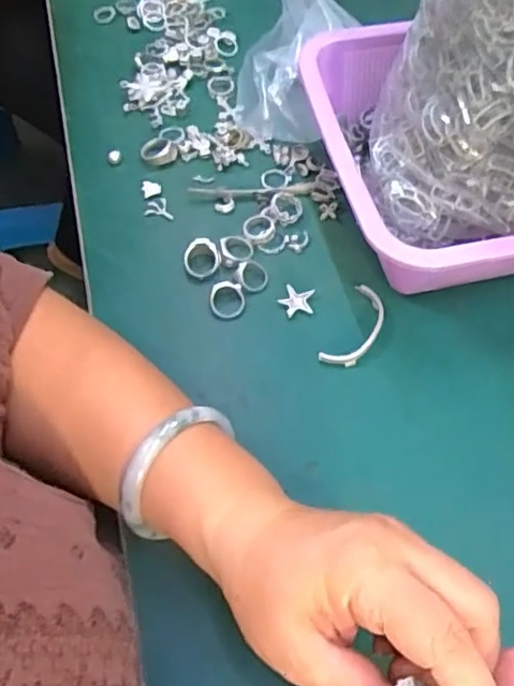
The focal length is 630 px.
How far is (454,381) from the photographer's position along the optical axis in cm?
40.1

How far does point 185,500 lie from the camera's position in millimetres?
282

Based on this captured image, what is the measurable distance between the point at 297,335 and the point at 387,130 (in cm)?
14.6

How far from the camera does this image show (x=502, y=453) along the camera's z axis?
1.235 feet

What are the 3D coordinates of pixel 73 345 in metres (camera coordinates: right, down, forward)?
(-0.092, 0.000, 0.327)

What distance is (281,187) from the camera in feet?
1.56

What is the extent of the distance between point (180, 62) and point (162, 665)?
45.8cm

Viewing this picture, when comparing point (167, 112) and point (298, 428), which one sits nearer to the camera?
point (298, 428)

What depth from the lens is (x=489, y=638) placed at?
0.755 feet

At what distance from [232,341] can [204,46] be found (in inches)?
11.84

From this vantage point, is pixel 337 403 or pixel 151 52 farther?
pixel 151 52

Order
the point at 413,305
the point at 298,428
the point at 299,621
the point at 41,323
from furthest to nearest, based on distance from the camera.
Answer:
the point at 413,305 > the point at 298,428 > the point at 41,323 > the point at 299,621

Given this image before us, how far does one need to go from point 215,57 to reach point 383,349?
1.041 feet

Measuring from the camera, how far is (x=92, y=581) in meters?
0.26

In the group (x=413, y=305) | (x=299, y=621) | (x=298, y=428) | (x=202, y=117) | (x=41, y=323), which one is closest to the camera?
(x=299, y=621)

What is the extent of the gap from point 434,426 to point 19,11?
713mm

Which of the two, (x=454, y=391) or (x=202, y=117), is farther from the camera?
(x=202, y=117)

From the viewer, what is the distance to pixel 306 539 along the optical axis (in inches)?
9.75

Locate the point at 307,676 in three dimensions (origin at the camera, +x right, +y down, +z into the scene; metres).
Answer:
(0.019, 0.121, 0.239)

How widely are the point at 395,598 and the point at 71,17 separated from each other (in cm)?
57.3

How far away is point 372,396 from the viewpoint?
393 mm

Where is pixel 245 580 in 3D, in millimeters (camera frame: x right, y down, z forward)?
(-4, 92, 256)

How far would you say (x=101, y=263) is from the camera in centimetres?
44.6
